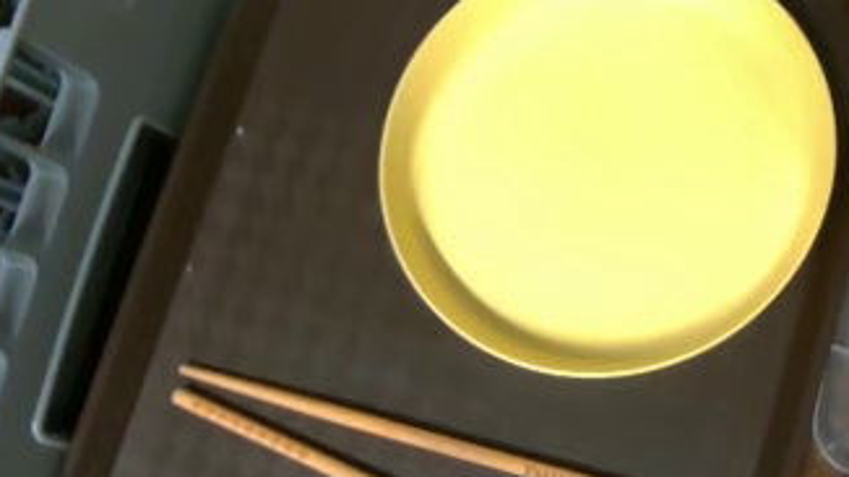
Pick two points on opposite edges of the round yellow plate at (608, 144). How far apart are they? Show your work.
Actual size ≈ 18.8 cm
Opposite edges: (381, 159), (834, 159)
Size in pixels = 834 − 381 = 453 px
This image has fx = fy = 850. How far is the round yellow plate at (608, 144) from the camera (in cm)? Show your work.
Depth = focal length × actual size ÷ size in pixels = 850 × 18.8 ÷ 453 = 35.3 cm
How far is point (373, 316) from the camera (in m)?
0.371
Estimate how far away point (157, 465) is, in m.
0.380
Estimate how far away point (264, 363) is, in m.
0.378
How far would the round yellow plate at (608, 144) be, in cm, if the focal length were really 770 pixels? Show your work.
Depth = focal length × actual size ÷ size in pixels = 770 × 18.8 ÷ 453 = 32.0 cm
